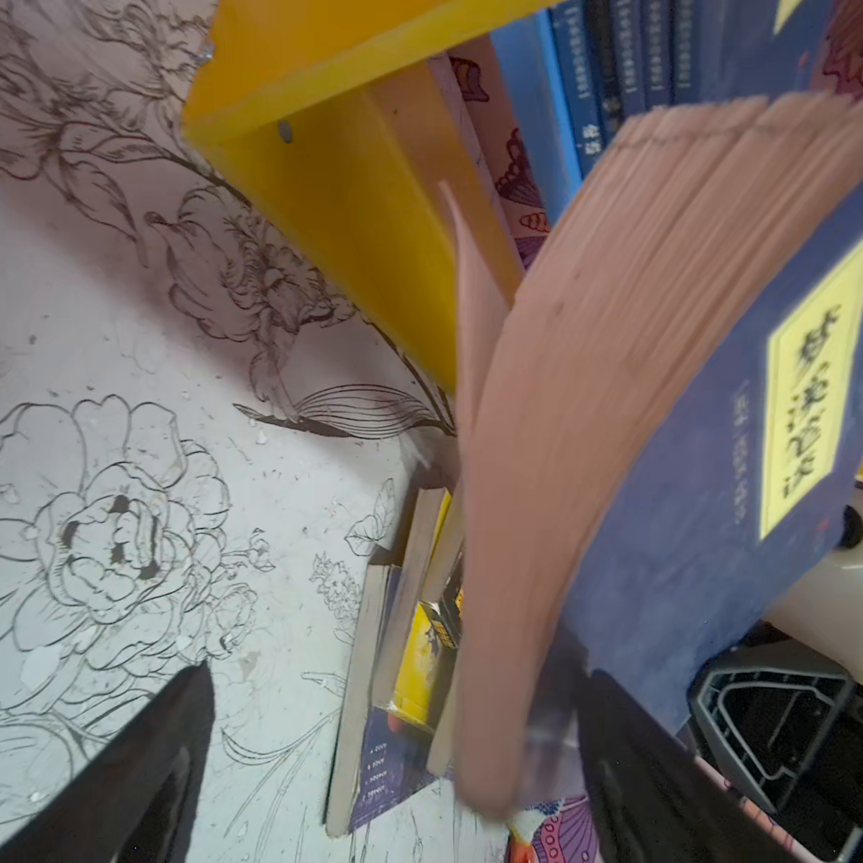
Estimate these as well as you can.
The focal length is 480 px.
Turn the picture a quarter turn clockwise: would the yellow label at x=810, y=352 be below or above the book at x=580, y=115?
below
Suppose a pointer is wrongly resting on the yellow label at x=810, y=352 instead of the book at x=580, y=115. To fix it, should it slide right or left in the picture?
left
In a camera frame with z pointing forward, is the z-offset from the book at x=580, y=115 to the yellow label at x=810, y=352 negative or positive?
negative
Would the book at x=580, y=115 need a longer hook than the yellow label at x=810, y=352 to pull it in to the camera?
yes
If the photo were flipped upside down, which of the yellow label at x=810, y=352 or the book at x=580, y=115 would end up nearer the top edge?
the yellow label
